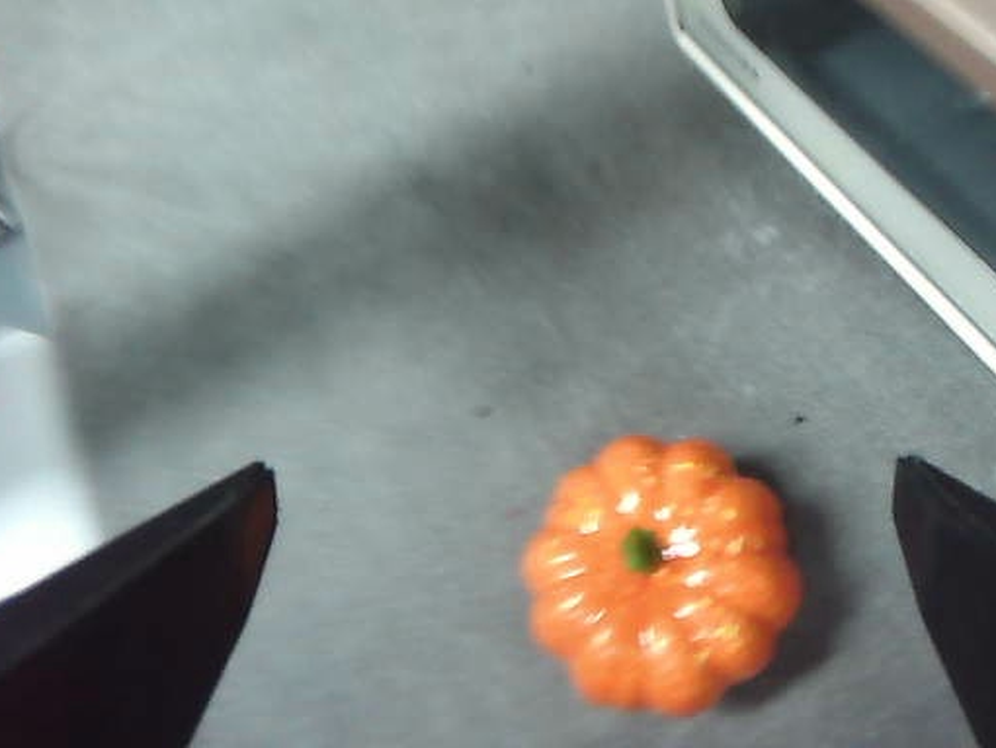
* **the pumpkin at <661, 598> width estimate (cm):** 8.2
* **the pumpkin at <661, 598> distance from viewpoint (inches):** 10.0
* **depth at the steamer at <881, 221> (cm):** 31.2
